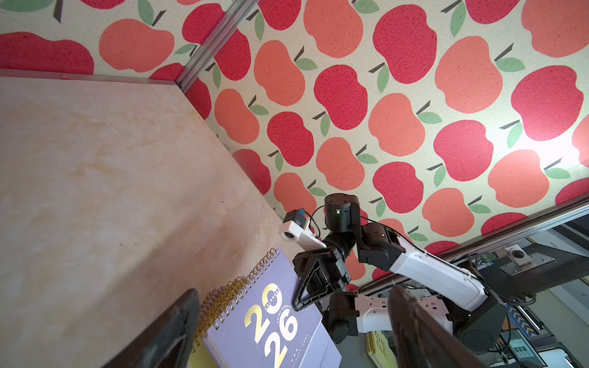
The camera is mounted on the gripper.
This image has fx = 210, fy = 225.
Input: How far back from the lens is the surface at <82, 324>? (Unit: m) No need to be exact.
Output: Roughly 0.25 metres
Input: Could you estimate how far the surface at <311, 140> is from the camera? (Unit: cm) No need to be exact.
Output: Roughly 70 centimetres
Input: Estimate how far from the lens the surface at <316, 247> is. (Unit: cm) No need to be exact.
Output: Roughly 36 centimetres
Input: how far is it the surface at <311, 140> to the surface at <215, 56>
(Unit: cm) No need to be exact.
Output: Roughly 41 centimetres
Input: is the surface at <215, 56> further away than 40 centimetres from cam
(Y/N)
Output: Y
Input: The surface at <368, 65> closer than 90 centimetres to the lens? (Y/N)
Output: Y
